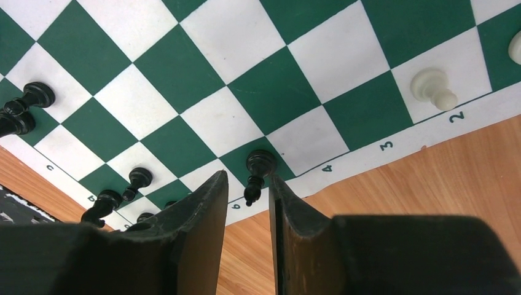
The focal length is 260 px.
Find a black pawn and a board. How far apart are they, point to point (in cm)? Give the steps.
Black pawn: pixel (261, 161), depth ≈ 16.3 cm
Board: pixel (192, 82), depth ≈ 14.4 cm
Difference in the image plane ≈ 5.8 cm
Depth difference = 16.3 − 14.4 = 1.9 cm
Total distance = √(difference in the image plane² + depth difference²) = √(5.8² + 1.9²) = 6.1 cm
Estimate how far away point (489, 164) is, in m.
0.15
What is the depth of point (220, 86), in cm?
14.4
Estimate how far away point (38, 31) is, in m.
0.14
